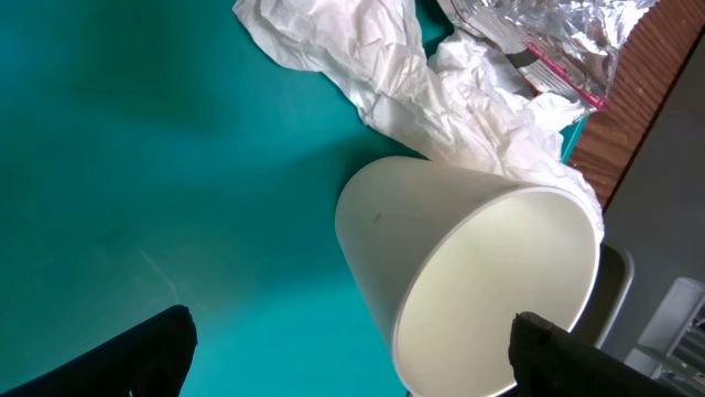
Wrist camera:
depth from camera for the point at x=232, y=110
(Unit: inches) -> 5.6
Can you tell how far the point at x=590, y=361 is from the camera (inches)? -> 2.6
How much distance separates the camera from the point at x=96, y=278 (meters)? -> 0.145
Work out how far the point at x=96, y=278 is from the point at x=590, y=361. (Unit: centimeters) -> 16.9
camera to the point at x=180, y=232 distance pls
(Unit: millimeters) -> 151
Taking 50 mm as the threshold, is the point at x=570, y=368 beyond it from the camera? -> Yes.
